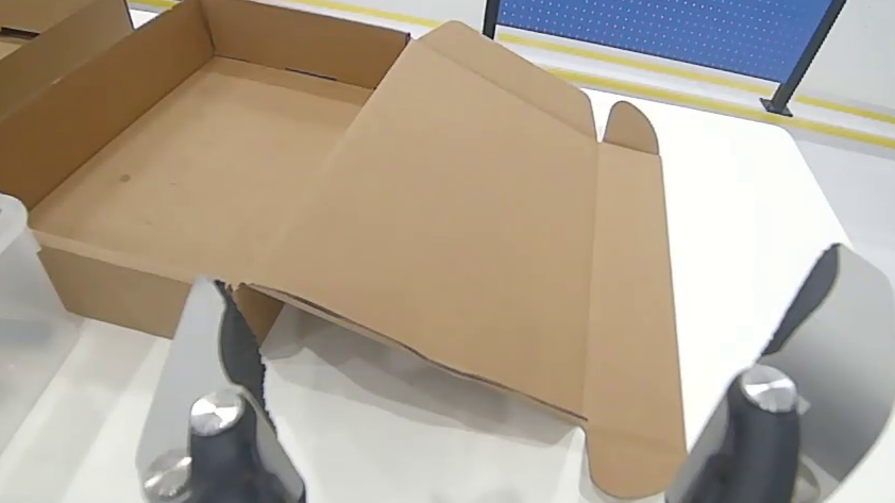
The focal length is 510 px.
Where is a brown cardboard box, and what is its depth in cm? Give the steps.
Position in the image: (435, 194)
Edge pixels: (41, 90), (672, 306)
Apparent size = sqrt((672 - 41)^2 + (306 - 90)^2) = 667 px
True size: about 48.1 cm
Distance from the camera = focal length * true size / apparent size = 510 * 48.1 / 667 = 36.8 cm
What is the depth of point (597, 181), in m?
0.461
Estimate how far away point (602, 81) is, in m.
2.326
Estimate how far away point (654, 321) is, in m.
0.364
